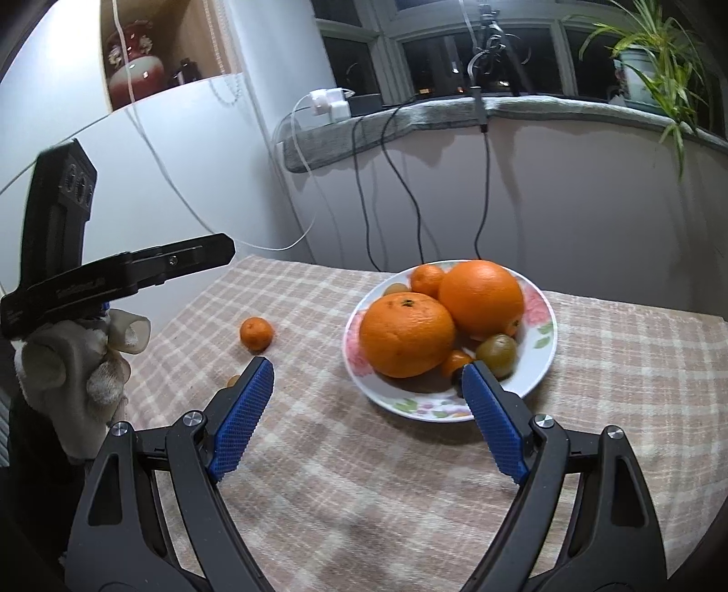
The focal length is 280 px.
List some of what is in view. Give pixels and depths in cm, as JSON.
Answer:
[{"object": "checked desk", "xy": [364, 478], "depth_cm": 16.1}, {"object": "flowered plate", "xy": [542, 337], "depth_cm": 18.3}, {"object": "small mandarin", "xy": [256, 334], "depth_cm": 28.9}]

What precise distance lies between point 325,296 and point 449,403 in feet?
0.729

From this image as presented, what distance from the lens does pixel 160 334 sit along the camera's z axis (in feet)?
1.268

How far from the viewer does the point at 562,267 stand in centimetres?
38.6

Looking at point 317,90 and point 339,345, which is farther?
point 317,90

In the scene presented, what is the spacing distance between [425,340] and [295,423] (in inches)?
5.15

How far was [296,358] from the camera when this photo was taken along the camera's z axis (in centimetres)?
27.6

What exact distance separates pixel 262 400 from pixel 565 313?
0.880 feet

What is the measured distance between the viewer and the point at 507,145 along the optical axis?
1.079 feet

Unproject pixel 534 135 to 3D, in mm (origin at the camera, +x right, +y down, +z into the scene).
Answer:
(234, -213, 295)

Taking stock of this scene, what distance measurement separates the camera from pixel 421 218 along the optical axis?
488 mm

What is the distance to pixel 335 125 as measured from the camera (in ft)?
1.464

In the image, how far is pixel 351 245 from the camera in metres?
0.620

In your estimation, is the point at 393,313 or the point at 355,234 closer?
the point at 393,313

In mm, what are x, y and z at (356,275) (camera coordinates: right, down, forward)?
(-13, -16, 376)

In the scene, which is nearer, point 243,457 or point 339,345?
point 243,457

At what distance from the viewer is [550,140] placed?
28.6 centimetres

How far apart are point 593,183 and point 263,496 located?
522 millimetres
